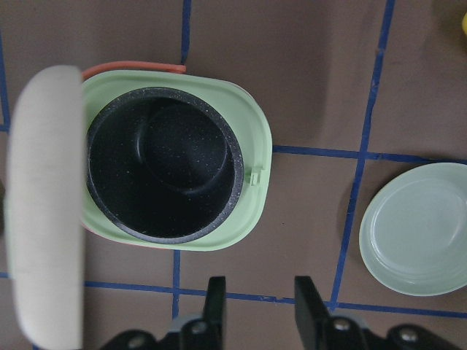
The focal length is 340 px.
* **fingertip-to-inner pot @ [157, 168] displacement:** left 11.2 cm / up 4.2 cm / forward 27.2 cm
